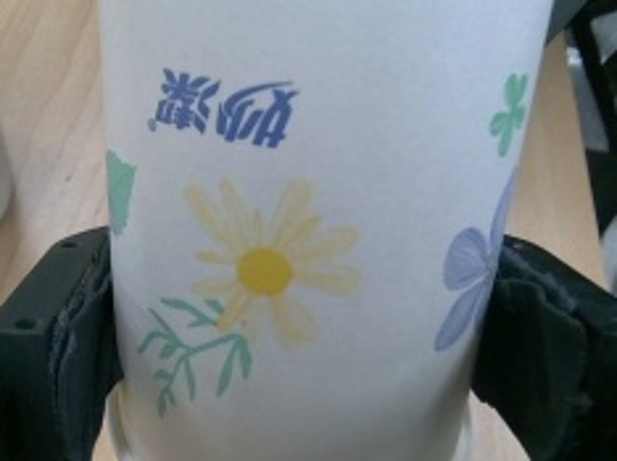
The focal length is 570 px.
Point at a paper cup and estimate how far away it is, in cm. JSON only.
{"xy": [323, 67], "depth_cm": 5.6}
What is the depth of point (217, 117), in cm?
6.1
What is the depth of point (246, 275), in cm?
6.8
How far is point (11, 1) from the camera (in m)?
0.248
